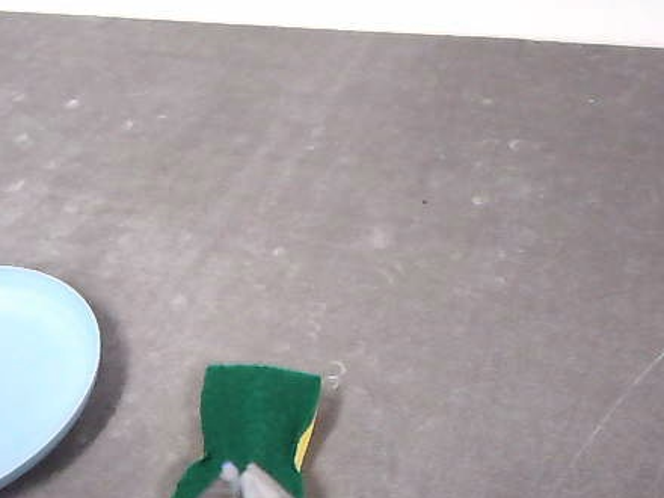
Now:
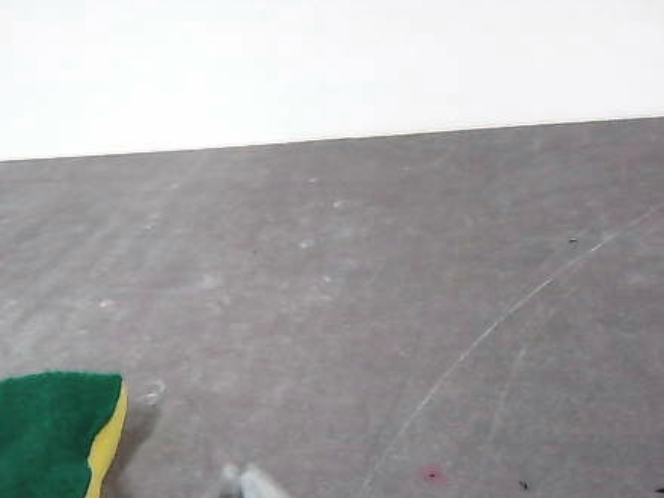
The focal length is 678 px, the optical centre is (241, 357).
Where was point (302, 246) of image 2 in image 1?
[475, 203]
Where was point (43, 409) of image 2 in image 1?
[258, 408]
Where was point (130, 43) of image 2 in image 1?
out of view
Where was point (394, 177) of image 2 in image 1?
[577, 111]
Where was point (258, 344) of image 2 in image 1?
[433, 332]
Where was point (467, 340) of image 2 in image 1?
[642, 362]
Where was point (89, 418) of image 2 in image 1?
[296, 420]
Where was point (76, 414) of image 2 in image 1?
[286, 416]
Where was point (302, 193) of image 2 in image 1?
[475, 122]
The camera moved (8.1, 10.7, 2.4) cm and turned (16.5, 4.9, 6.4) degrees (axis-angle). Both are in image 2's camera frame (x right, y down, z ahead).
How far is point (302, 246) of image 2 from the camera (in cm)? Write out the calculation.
Same point in image 1: (475, 203)
Lens distortion: small
Corrected for the turn = (475, 203) rotated by (-16.5, -4.9, -6.4) degrees = (399, 381)
Shift in y = 381 − 246 = 135 px
Pixels from centre = 381 − 357 = 24 px
Depth = (focal length × move down − pixels from centre × move ahead) / shift = (678 × 10.7 − 24 × 2.4) / 135 = (7254.6 − 57.6) / 135 = 7197 / 135 = 53.3 cm
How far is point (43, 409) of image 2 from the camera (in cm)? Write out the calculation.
Same point in image 1: (258, 408)
Lens distortion: small
Corrected for the turn = (258, 408) rotated by (-16.5, -4.9, -6.4) degrees = (216, 615)
Shift in y = 615 − 409 = 206 px
Pixels from centre = 615 − 357 = 258 px
Depth = (focal length × move down − pixels from centre × move ahead) / shift = (678 × 10.7 − 258 × 2.4) / 206 = (7254.6 − 619.2) / 206 = 6635.4 / 206 = 32.2 cm
